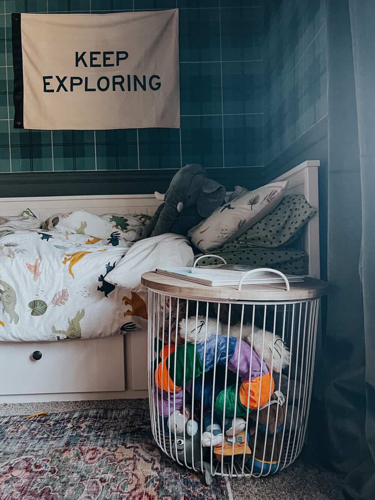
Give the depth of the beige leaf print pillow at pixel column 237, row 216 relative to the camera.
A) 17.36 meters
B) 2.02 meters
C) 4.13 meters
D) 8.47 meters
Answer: B)
